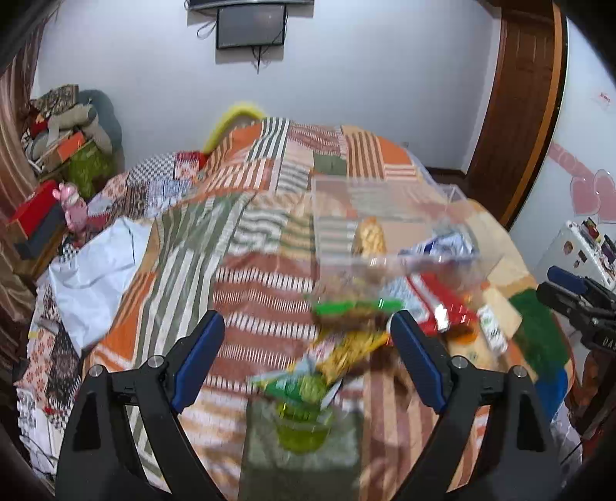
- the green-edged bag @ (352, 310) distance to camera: 8 inches
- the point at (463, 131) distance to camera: 67 inches
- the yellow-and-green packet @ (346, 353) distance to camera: 7 inches
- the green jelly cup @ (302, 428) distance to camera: 5 inches
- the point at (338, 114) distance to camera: 57 inches
